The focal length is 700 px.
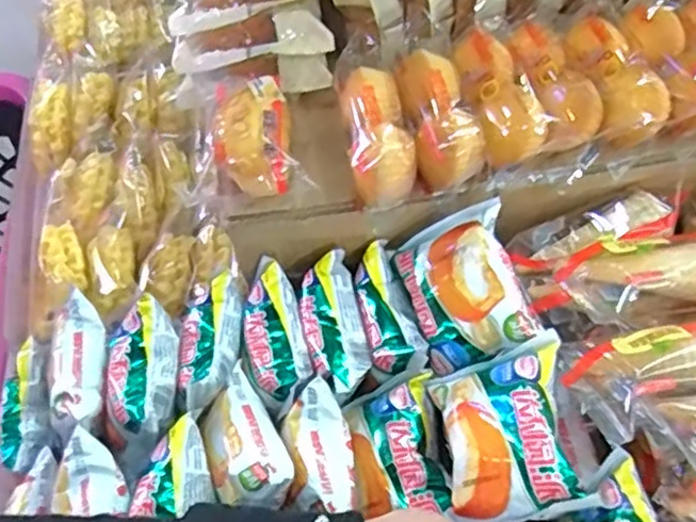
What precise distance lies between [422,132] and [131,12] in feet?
1.44

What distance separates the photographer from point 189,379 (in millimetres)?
408

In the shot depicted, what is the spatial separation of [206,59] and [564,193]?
0.25 metres

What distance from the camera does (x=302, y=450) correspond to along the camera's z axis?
39.0cm

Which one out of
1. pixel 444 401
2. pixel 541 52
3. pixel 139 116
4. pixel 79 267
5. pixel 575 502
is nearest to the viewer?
pixel 575 502

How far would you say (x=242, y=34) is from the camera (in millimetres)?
458

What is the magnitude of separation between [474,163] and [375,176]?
6.7 centimetres

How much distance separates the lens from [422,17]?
0.46 m

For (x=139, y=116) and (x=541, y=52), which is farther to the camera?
(x=139, y=116)

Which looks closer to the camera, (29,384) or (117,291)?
(29,384)

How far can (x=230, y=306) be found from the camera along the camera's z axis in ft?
1.48

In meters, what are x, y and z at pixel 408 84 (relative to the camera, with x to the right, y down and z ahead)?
(0.038, -0.110, 0.439)

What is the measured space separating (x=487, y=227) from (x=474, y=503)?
0.16 meters

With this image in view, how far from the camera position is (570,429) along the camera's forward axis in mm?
435

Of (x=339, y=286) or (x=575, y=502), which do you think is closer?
(x=575, y=502)

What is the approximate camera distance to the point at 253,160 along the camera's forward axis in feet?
1.37

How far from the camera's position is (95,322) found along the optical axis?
447 millimetres

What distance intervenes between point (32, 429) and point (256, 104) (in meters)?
0.25

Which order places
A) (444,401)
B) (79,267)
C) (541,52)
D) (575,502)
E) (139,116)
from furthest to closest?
1. (139,116)
2. (79,267)
3. (541,52)
4. (444,401)
5. (575,502)

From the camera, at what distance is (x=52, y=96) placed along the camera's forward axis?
1.982ft

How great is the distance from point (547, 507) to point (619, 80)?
259 mm

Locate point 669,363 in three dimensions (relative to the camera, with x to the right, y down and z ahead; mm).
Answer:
(171, 55, 374)

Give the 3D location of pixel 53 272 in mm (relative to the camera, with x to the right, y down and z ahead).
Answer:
(-215, 8, 512)
